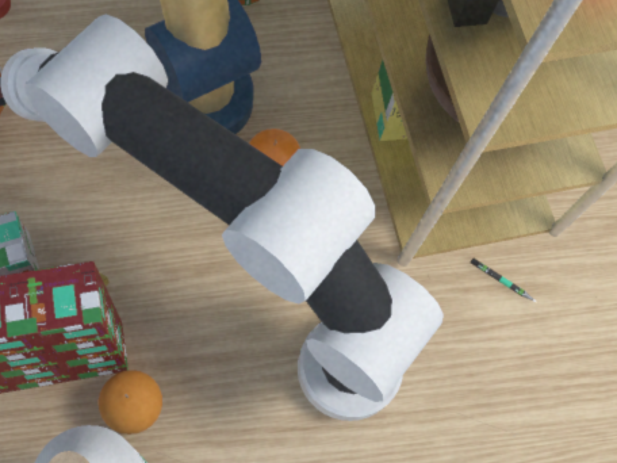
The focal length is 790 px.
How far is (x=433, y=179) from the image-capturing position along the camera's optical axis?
0.838 meters

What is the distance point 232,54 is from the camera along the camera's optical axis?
87.8 centimetres

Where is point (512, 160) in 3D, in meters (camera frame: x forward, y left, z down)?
(0.855, -0.217, -0.075)

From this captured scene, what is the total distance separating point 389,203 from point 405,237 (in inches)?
1.91

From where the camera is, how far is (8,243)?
0.845 meters

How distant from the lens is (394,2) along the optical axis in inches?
36.14

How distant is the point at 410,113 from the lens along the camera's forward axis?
86.5 cm

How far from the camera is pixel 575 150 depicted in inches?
34.15

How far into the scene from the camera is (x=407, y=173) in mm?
994

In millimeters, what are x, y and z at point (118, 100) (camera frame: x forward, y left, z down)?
(685, 166, -114)

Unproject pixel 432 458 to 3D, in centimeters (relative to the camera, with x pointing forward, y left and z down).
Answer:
(87.6, -13.8, 25.3)

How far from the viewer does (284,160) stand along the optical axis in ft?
3.056

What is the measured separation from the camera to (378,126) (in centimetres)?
100.9
